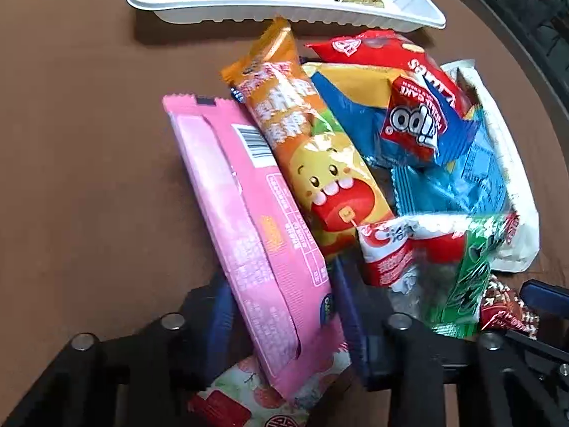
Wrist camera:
### To correct an aim that landed on the red Tipo packet at <416, 124> when the long pink packet at <245, 224> was the target, which way in the image should it move, left or right?
Left

### Placing a thin print of this photo face up on a lightbox and looking down, which side would the red Tipo packet at <416, 124> appear on: left or right?
Right

